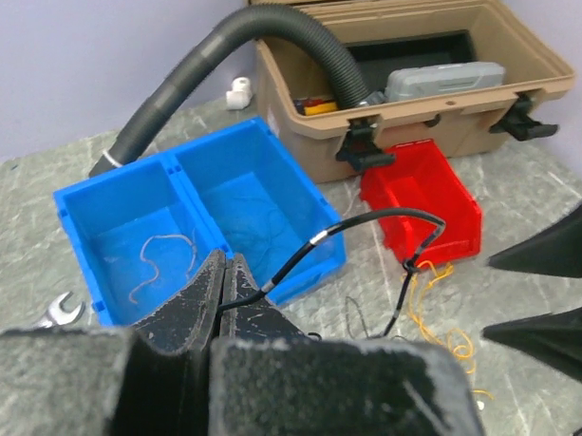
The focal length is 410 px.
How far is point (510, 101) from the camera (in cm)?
56.7
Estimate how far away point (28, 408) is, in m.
0.030
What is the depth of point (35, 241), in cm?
60.0
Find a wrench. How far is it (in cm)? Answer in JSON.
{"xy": [58, 317], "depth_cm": 53.4}
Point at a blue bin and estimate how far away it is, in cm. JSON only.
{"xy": [220, 194], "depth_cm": 65.7}
